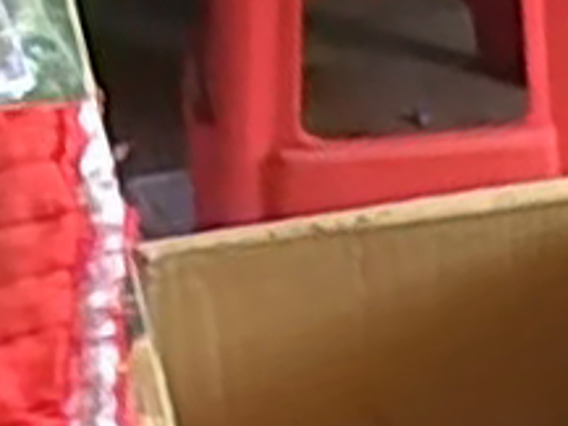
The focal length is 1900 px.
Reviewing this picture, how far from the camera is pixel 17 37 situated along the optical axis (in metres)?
0.648

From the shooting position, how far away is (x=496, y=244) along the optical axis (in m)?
0.940

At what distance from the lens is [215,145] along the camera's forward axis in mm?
1614

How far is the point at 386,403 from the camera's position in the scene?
3.234 feet

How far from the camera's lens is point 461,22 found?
2041mm

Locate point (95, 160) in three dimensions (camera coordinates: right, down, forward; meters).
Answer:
(-0.057, -0.016, 0.576)

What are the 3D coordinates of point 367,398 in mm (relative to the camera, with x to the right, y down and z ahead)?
(43, 95, 980)

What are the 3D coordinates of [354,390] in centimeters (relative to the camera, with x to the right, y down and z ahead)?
(3.6, 9.1, 97.4)

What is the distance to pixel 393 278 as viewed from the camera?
37.00 inches

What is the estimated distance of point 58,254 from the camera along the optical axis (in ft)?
1.763

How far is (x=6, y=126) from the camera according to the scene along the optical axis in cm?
59.6

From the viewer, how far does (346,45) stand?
77.96 inches

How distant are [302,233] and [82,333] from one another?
0.432 meters

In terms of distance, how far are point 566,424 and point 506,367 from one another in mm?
59
